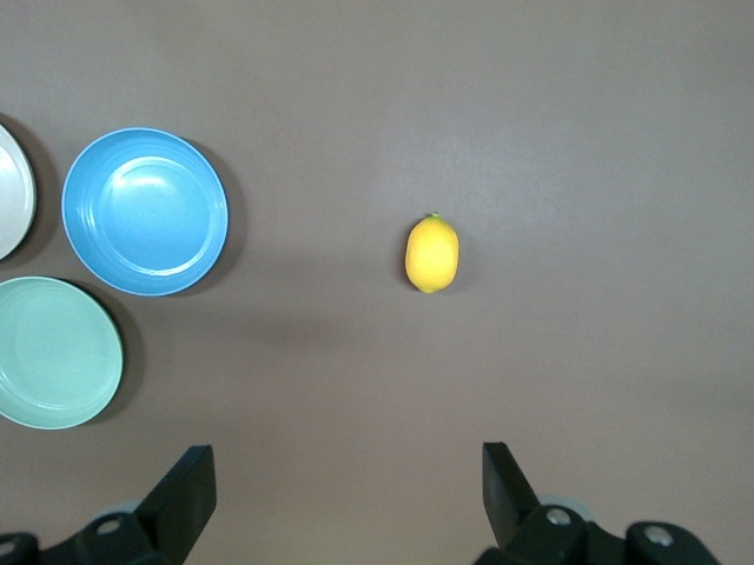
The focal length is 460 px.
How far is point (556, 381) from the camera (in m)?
0.587
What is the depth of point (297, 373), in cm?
59.0
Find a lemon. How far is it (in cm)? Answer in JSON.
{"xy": [432, 238], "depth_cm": 50.1}
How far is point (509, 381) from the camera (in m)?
0.588
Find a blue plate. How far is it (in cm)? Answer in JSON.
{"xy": [145, 205], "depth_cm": 55.1}
